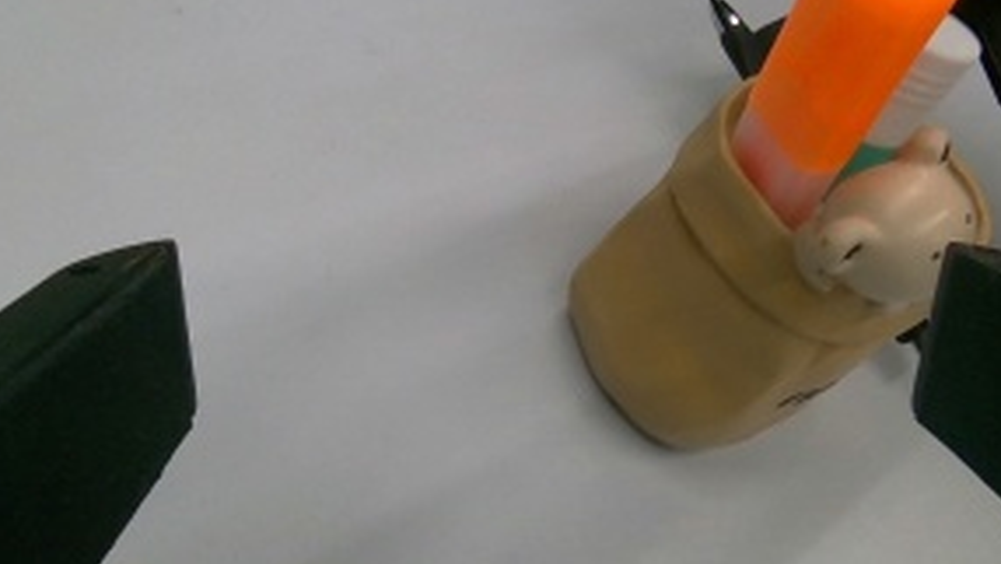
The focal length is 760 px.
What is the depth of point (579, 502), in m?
0.193
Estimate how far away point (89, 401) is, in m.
0.071
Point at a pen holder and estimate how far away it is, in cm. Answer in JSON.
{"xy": [719, 341], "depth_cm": 17.6}
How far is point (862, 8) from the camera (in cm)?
12.4
